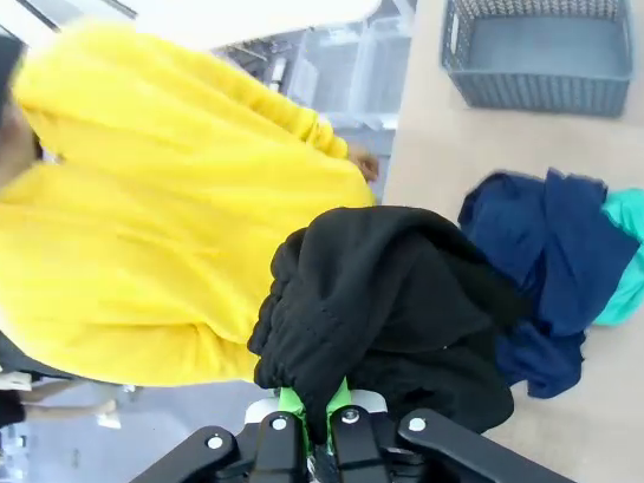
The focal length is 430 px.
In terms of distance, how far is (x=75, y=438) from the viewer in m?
2.769

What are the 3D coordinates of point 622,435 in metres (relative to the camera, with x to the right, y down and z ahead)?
(0.431, 0.277, 0.460)

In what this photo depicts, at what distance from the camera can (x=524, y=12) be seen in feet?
2.122

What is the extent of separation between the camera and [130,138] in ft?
1.507

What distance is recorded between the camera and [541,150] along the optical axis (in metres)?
0.613

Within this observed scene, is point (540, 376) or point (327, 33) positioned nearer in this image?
point (540, 376)

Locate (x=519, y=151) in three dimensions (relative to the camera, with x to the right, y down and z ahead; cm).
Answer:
(31.9, -14.6, 63.2)

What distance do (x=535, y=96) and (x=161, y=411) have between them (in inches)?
95.16

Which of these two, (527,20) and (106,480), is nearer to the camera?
(527,20)

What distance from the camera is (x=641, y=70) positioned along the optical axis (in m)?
0.531

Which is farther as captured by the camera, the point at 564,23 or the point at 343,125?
the point at 343,125

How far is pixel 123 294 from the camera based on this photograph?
1.497ft

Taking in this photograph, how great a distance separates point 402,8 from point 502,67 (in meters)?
0.676

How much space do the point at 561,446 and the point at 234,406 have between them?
1.719 meters

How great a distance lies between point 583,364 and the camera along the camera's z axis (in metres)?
0.520

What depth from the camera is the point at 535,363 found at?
1.573ft

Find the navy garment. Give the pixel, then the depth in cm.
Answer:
(550, 265), 47.8 cm

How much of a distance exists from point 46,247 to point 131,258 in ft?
0.342

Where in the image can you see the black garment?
[396, 299]
